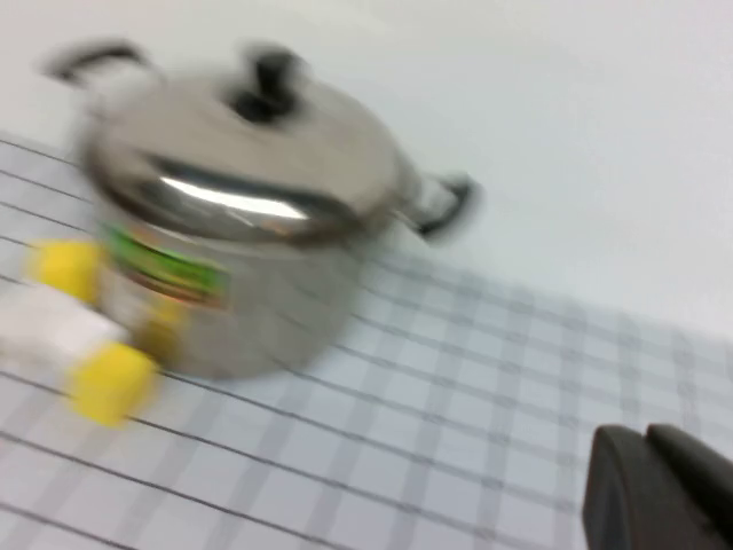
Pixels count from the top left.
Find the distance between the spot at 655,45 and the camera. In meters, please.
0.496
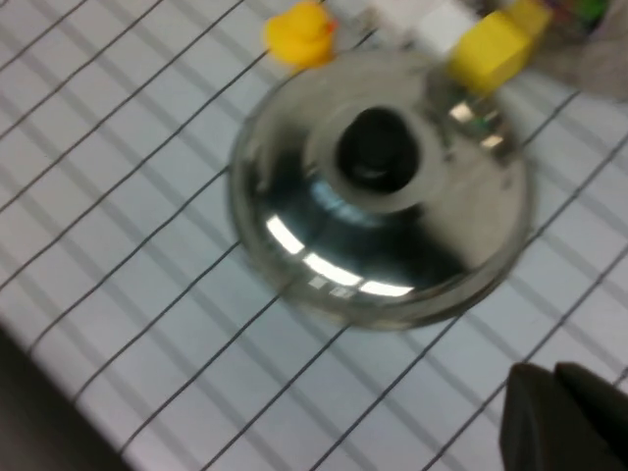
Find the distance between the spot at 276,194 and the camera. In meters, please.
0.403
